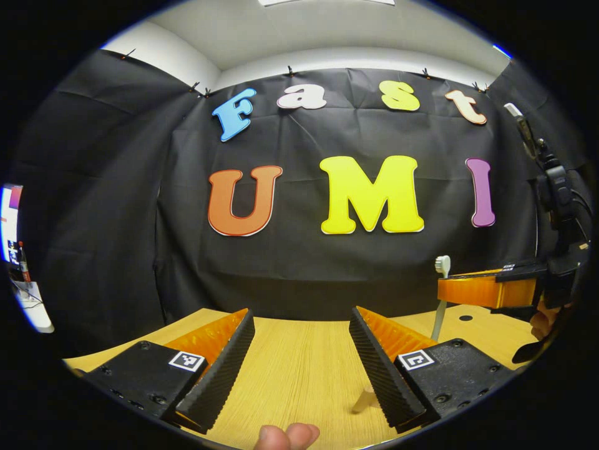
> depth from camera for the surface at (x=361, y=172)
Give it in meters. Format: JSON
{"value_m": 0.591}
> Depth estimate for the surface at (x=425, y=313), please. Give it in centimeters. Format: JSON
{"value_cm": 48.4}
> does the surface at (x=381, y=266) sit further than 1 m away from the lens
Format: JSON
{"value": false}
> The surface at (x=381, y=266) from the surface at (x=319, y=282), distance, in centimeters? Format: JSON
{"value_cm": 18.8}
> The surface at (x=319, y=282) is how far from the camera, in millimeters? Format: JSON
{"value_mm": 552}
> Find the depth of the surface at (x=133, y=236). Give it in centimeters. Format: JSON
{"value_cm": 53.7}
